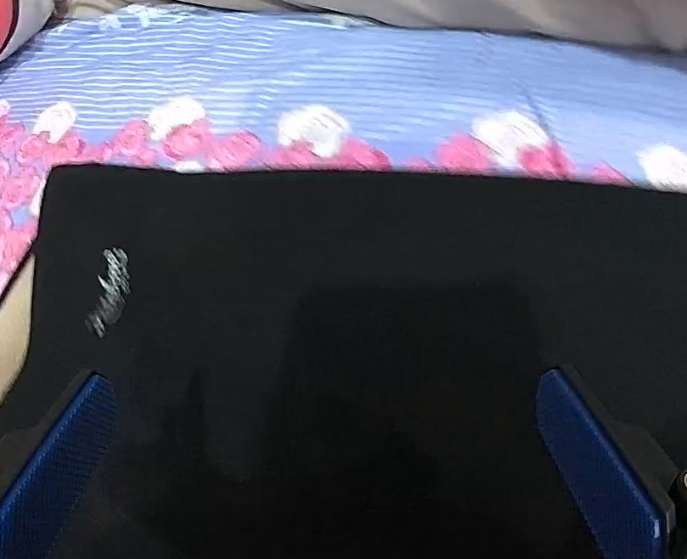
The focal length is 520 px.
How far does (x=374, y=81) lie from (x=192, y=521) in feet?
0.812

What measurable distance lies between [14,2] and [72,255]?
266 mm

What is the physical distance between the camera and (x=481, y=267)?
20.7 cm

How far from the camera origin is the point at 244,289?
215mm

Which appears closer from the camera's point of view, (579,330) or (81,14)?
(579,330)

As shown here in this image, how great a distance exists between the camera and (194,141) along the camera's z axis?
0.947 feet

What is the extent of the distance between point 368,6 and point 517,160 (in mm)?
141

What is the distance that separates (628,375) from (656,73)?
19.8cm

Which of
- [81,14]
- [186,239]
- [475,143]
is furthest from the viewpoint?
[81,14]

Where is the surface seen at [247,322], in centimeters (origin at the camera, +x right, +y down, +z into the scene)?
(-3.8, 1.7, 20.6)

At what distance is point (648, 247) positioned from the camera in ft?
0.652

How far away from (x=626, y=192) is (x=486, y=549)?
0.536ft

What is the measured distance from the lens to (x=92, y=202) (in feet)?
0.804

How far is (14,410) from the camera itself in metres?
0.196

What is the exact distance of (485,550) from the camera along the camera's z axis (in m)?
0.154

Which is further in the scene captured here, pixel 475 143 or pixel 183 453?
pixel 475 143

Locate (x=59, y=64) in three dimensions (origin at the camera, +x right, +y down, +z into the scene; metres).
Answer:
(-0.235, -0.172, 0.363)

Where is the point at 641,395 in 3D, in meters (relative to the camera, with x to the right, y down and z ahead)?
(0.112, 0.046, 0.173)

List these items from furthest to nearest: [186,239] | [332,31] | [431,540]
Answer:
1. [332,31]
2. [186,239]
3. [431,540]

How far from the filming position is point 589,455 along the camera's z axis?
0.090 meters

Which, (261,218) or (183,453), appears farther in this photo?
(261,218)

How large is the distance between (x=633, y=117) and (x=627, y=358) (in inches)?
5.83

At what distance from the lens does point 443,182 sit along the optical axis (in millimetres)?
233
